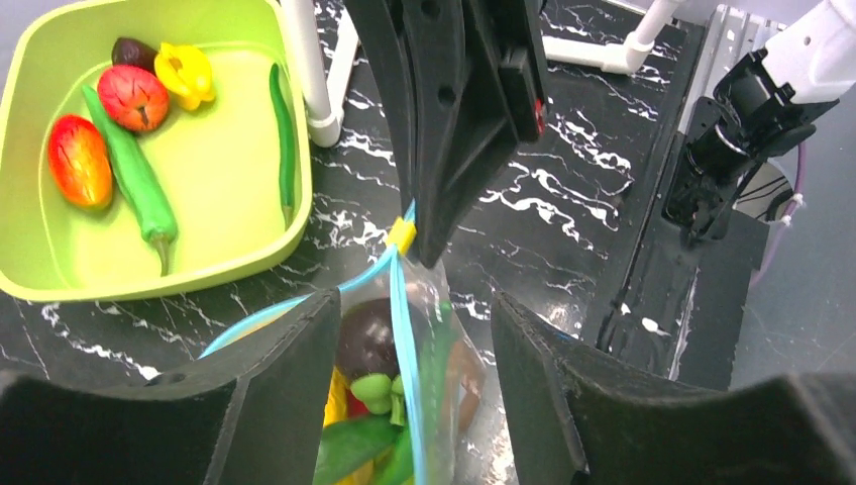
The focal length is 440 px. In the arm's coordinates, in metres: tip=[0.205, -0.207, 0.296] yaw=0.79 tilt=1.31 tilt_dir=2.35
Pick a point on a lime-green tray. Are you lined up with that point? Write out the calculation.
Lime-green tray: pixel (76, 255)
Where the gripper would land if lowered vertically: (409, 320)
Error right in the image ≈ -0.328 m
Error up in the image ≈ 0.127 m
Image right, in the arm's axes = (cos(yaw), sin(yaw)) = (cos(0.79), sin(0.79)) = (0.704, 0.710)
Image up, in the arm's axes = (-sin(yaw), cos(yaw)) = (-0.710, 0.704)
Move = error right · image right + error up · image up = -0.328 · (0.704, 0.710) + 0.127 · (-0.710, 0.704) = (-0.321, -0.143) m
New position = tip + move = (0.205, -0.207) + (-0.321, -0.143) = (-0.116, -0.350) m
Length of the move = √((-0.321)² + (-0.143)²) = 0.351 m
Lined up (within 0.02 m)? 0.351 ≥ 0.02, so no
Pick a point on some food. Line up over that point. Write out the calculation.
Food: pixel (79, 162)
Where the gripper would land if lowered vertically: (409, 320)
Error right in the image ≈ -0.323 m
Error up in the image ≈ 0.208 m
Image right, in the arm's axes = (cos(yaw), sin(yaw)) = (cos(0.79), sin(0.79)) = (0.704, 0.710)
Image up, in the arm's axes = (-sin(yaw), cos(yaw)) = (-0.710, 0.704)
Move = error right · image right + error up · image up = -0.323 · (0.704, 0.710) + 0.208 · (-0.710, 0.704) = (-0.375, -0.083) m
New position = tip + move = (0.205, -0.207) + (-0.375, -0.083) = (-0.170, -0.290) m
Length of the move = √((-0.375)² + (-0.083)²) = 0.384 m
Lined up already (within 0.02 m)? 0.384 ≥ 0.02, so no
